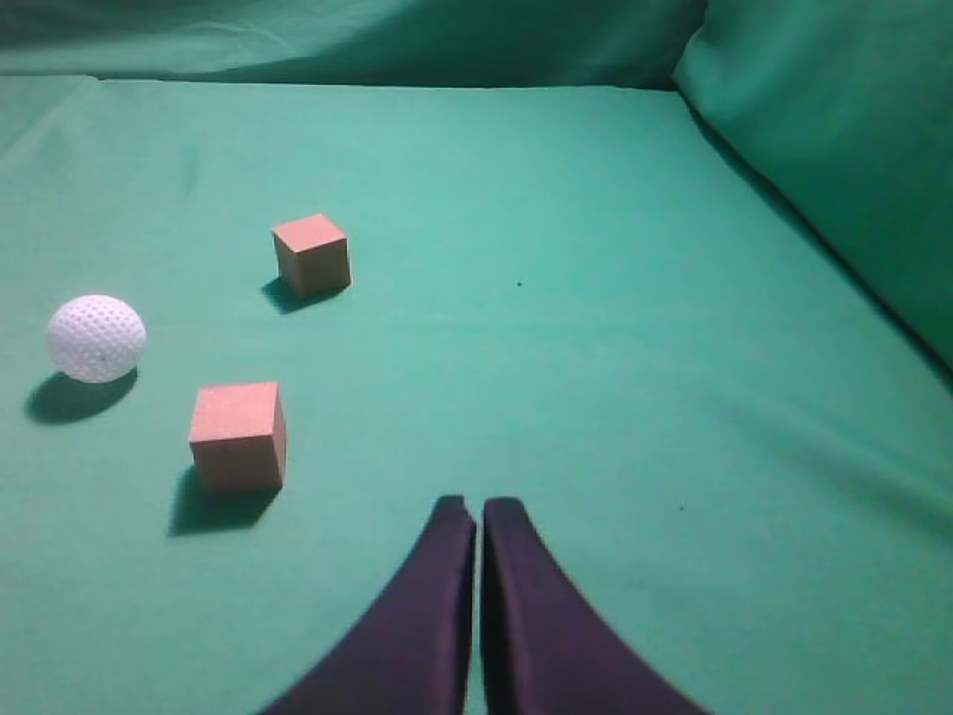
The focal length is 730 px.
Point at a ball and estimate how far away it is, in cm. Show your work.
Position in the image: (97, 337)
Endpoints: (96, 295), (96, 383)
Size in pixels = 383 - 295 = 88 px
Actual size ≈ 3.9 cm
Distance = focal length · actual size / size in pixels = 730 · 3.9 / 88 = 32.4 cm
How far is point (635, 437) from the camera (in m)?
0.316
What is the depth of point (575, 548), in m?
0.271
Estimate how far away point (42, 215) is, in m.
0.471
